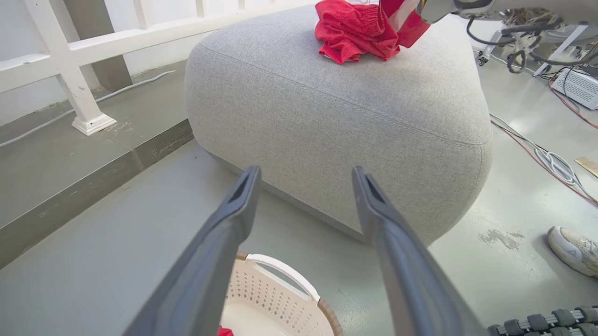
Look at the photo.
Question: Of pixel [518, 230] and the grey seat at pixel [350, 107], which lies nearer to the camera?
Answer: grey seat at pixel [350, 107]

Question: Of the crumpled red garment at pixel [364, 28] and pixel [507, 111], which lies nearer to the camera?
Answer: crumpled red garment at pixel [364, 28]

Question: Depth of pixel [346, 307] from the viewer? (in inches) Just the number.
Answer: 16.3

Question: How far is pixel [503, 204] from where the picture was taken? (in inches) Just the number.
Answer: 26.4

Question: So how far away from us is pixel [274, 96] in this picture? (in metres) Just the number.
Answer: 0.340

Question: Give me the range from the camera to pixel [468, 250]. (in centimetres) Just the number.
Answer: 53.9

